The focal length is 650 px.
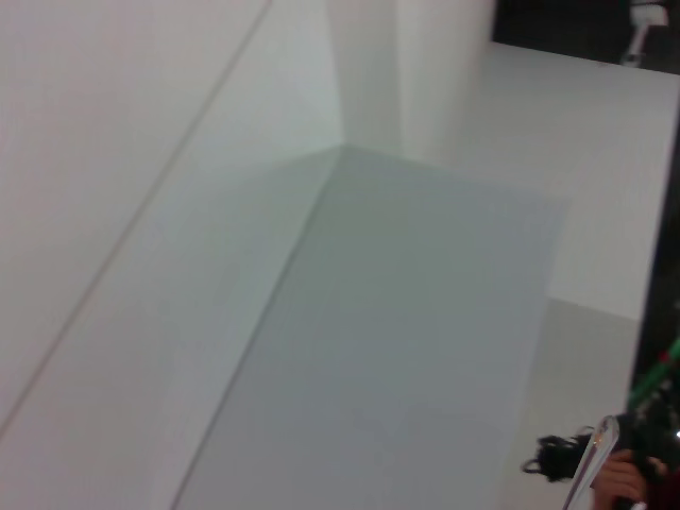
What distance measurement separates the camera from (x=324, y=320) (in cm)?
92.9

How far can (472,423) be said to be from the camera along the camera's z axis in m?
0.86

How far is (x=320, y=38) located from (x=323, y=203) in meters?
0.26

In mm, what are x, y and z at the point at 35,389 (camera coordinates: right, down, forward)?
(-240, 107, 529)

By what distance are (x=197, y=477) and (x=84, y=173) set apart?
0.47 metres

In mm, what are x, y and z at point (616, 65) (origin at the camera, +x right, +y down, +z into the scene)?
(1034, -703, 2384)

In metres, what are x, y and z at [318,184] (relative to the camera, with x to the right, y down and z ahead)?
(-0.023, -0.116, 1.017)

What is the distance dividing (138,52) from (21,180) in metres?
0.15

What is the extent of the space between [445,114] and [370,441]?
1.34m

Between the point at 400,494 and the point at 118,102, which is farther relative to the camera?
the point at 400,494

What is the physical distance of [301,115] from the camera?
2.920ft

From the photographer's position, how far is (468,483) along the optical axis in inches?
32.36

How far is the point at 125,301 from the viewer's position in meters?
0.61

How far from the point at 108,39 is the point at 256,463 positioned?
55.2 centimetres

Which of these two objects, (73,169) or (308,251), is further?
(308,251)

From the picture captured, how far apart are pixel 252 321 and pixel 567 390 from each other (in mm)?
1297

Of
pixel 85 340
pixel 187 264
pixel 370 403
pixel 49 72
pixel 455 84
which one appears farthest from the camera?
pixel 455 84

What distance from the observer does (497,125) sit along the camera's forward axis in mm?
2255

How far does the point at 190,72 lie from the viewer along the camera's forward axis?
0.61 metres

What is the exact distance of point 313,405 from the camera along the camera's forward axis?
870 mm

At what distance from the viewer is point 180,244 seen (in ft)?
2.22

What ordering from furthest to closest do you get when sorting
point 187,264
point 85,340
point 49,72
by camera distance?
point 187,264
point 85,340
point 49,72

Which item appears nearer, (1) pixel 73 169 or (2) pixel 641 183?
(1) pixel 73 169
